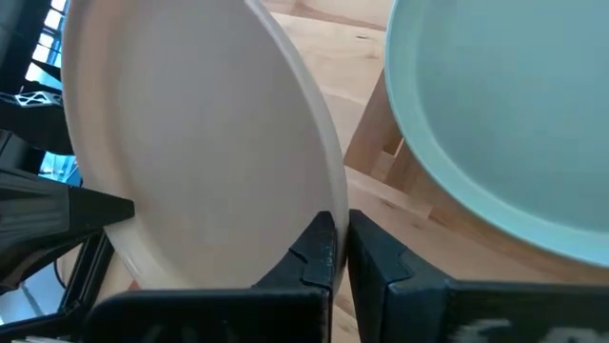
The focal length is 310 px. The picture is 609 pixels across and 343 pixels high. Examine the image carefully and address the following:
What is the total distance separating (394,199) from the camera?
0.333 m

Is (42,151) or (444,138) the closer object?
(444,138)

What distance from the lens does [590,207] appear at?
0.413 ft

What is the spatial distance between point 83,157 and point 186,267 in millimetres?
98

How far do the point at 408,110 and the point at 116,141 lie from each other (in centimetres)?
17.9

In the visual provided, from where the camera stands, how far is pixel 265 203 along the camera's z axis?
0.142 meters

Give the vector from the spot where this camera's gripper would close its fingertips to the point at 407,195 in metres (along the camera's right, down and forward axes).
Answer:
(0.093, 0.006, 0.218)

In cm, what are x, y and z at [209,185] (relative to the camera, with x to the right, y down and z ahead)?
(-5.3, 0.7, 16.3)

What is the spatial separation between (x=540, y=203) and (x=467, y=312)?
5.04 inches

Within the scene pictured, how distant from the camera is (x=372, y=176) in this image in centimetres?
17.3

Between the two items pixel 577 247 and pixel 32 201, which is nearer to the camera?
pixel 577 247

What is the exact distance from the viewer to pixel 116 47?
0.557ft

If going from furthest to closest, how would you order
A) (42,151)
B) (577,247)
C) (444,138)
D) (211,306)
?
(42,151)
(444,138)
(577,247)
(211,306)

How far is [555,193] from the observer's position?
5.19 inches

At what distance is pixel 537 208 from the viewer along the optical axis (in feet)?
0.441

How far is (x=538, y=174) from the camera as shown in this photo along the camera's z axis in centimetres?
13.5

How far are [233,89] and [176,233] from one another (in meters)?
0.103

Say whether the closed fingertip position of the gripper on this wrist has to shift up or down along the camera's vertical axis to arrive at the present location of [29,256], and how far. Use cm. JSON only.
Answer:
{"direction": "down", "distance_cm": 3.2}

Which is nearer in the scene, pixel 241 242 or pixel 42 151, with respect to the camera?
pixel 241 242

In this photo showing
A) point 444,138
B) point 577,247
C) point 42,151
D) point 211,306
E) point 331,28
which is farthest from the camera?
point 42,151

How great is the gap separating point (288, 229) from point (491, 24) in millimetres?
141

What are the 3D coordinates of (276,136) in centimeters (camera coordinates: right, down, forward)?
(-1.4, -1.5, 12.8)

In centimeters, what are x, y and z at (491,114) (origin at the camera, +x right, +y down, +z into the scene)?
(8.7, -2.8, 14.7)

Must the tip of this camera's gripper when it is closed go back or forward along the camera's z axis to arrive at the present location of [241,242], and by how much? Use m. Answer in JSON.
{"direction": "forward", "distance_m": 0.048}

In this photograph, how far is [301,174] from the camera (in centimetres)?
12.4

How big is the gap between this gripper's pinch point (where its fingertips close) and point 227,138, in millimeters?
72

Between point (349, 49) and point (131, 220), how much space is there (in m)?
0.309
